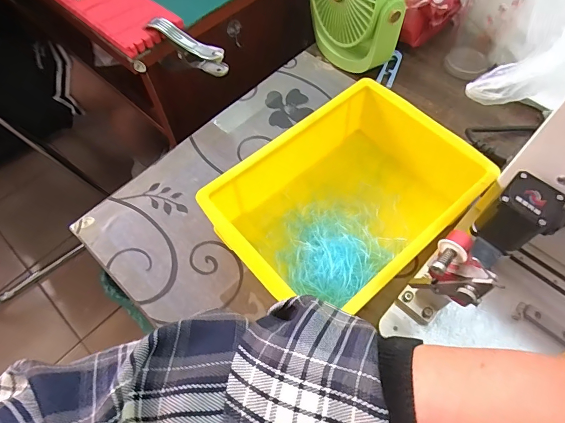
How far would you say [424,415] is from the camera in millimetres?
150

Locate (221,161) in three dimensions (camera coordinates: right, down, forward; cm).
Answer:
(-7.6, -6.1, 46.0)

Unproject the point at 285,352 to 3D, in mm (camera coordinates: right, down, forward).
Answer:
(1, 66, 175)

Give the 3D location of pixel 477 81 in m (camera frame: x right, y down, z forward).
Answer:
(0.209, -0.139, 0.399)

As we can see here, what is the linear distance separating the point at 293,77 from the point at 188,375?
17.39 inches

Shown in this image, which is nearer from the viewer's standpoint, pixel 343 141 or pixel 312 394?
pixel 312 394

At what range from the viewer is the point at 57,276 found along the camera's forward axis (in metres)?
1.21

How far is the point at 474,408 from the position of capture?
143 mm

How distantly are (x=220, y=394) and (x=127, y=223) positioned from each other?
0.30 metres

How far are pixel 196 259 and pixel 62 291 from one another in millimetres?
1077

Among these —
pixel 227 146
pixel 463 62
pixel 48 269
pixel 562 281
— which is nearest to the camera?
pixel 562 281

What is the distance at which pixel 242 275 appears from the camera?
38.9cm

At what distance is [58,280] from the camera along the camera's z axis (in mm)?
1213

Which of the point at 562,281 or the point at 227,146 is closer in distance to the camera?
the point at 562,281

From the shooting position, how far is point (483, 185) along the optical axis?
1.148ft

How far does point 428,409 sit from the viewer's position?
150mm

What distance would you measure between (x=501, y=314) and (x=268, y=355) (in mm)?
269

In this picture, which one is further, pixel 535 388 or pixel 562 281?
pixel 562 281

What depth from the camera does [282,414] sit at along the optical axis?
16.1 centimetres

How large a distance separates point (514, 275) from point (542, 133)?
0.471 ft

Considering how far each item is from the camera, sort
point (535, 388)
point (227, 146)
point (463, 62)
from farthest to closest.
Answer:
point (463, 62)
point (227, 146)
point (535, 388)

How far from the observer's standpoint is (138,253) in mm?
410

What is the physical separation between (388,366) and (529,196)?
0.717 feet
